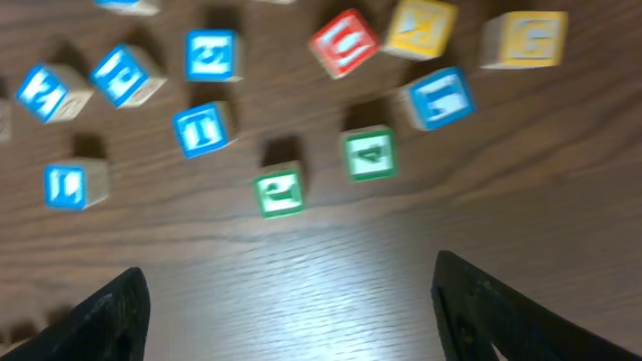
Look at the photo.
How much more must the gripper move forward for its fingers to be level with the green-lettered cube @ <369, 142>? [cm] Round it. Reply in plain English.
Something like 14 centimeters.
Give the lateral move that would center the gripper on the green-lettered cube @ <369, 142>. [cm] Round it. Reply in plain English.
6 centimeters right, approximately.
